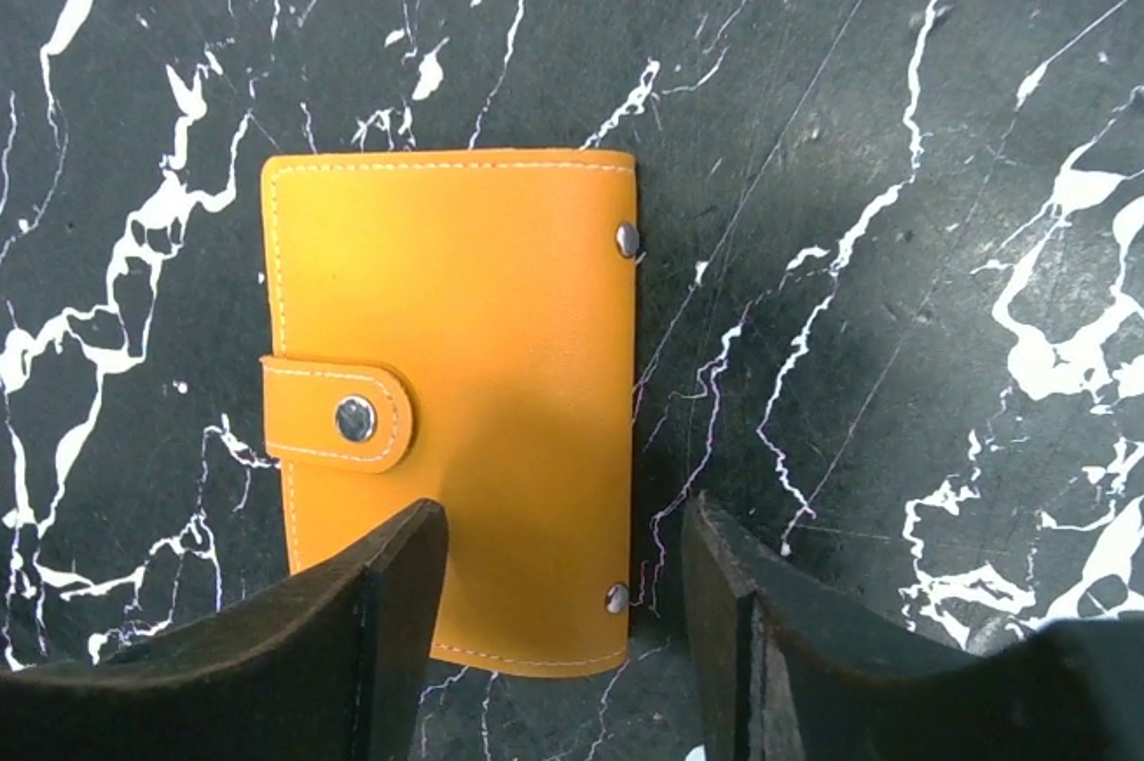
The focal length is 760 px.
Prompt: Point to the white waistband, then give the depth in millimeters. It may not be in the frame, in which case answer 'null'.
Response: null

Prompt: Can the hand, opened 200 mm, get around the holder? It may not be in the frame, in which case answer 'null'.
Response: yep

